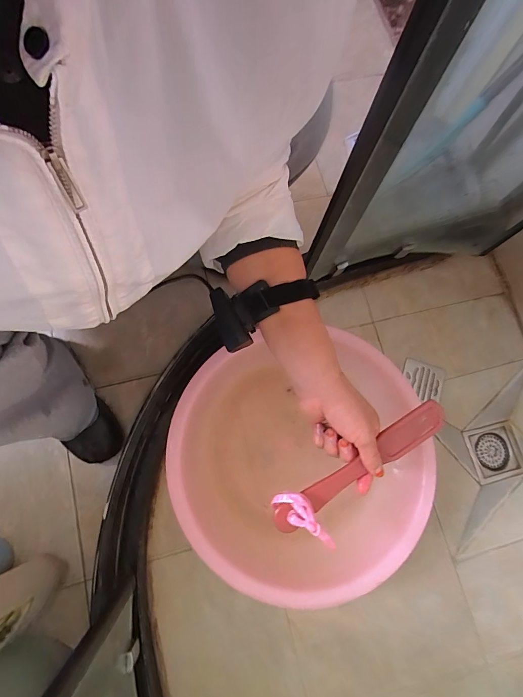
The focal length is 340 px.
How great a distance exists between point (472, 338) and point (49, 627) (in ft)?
2.90

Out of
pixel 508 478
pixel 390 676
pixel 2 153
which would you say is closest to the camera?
pixel 2 153

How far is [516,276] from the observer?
71.0 cm

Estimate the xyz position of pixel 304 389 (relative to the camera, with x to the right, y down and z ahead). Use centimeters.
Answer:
(4.5, 4.3, 35.5)

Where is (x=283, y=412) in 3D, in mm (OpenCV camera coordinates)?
(40, 118, 625)

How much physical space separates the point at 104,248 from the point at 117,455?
478mm

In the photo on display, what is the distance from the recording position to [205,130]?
20.1 cm

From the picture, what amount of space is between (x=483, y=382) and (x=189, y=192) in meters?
0.67

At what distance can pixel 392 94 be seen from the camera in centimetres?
26.1

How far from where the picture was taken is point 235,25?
0.549 feet

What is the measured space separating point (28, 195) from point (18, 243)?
27 millimetres

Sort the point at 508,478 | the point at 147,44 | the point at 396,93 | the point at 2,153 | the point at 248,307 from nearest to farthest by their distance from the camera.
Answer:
the point at 2,153
the point at 147,44
the point at 396,93
the point at 248,307
the point at 508,478

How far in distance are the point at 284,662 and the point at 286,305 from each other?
567 millimetres

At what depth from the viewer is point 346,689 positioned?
0.53 metres

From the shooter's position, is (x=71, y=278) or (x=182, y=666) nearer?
(x=71, y=278)

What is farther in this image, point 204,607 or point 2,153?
point 204,607

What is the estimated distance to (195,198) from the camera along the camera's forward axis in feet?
0.80

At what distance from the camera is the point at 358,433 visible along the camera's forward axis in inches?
13.34

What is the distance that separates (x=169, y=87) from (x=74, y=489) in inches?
23.79

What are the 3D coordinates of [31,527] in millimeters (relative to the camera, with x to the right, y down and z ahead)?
(-373, 291, 552)

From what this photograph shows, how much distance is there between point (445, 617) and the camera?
0.56 meters

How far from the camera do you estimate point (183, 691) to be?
1.691 feet
